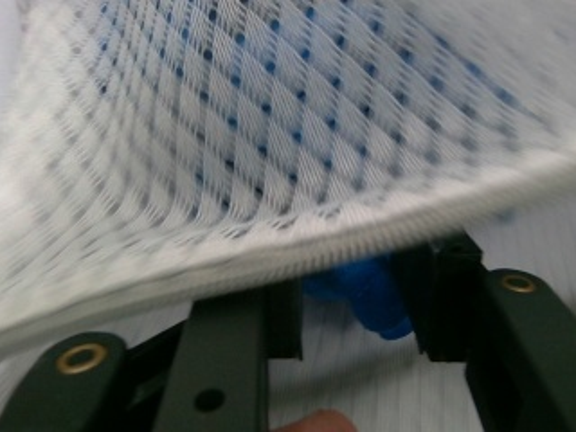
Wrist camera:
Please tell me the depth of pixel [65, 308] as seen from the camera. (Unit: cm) around 7.6 centimetres
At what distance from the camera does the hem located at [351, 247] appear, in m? around 0.075 metres
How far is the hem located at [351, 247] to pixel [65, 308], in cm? around 5.6 centimetres
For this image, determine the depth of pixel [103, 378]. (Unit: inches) around 2.2 inches
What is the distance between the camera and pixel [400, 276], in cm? around 9.1 centimetres
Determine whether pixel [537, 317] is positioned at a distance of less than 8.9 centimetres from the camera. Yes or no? yes
